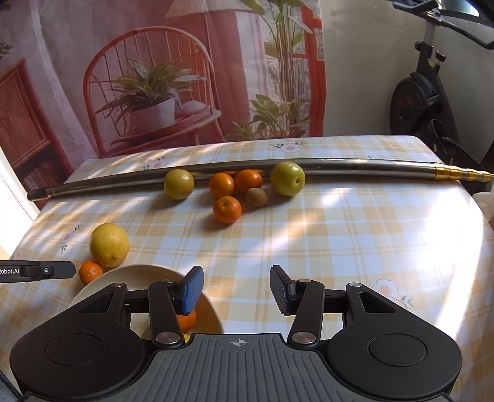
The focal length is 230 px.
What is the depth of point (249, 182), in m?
0.32
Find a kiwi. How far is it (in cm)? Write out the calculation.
Pixel: (257, 196)
Opposite edges: (245, 197), (268, 197)
Apparent size = 268 - 245 = 23 px
Physical size ≈ 2.9 cm
Depth = focal length · physical size / apparent size = 230 · 2.9 / 23 = 29.0 cm
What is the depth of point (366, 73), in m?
0.99
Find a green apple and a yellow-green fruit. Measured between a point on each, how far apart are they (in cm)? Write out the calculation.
Green apple: pixel (288, 178), depth ≈ 29.7 cm
Yellow-green fruit: pixel (178, 184), depth ≈ 32.9 cm
Difference in the image plane ≈ 15.3 cm
Depth difference = 32.9 - 29.7 = 3.2 cm
Total distance = √(difference in the image plane² + depth difference²) = √(15.3² + 3.2²) = 15.6 cm
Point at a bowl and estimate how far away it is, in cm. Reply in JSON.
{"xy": [139, 270], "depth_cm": 23.8}
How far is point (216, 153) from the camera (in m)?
0.45
